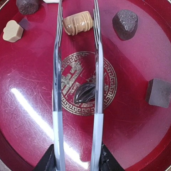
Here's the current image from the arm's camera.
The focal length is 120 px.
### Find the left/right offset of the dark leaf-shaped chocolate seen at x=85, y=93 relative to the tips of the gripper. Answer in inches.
right: 0.3 in

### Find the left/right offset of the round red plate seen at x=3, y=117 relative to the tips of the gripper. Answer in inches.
left: 4.1 in

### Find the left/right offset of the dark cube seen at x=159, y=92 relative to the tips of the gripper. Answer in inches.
right: 3.3 in

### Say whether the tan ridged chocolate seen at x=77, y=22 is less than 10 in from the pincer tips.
yep

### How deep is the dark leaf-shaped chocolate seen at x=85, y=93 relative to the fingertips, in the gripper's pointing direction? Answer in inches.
~1.7 in

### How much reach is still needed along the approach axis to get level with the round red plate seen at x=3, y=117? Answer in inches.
~1.9 in

